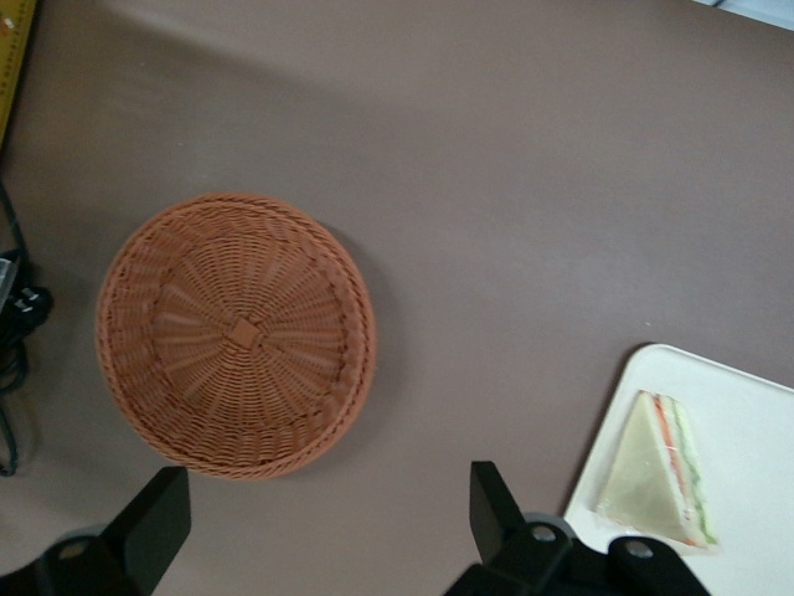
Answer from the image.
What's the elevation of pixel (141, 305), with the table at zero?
1 in.
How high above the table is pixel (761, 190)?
0 in.
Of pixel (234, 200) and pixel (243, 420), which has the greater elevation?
Pixel (234, 200).
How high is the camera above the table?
21 in.
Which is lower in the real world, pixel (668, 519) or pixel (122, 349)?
Pixel (668, 519).
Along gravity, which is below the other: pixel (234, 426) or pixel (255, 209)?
Pixel (234, 426).
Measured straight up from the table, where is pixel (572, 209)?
0 in.
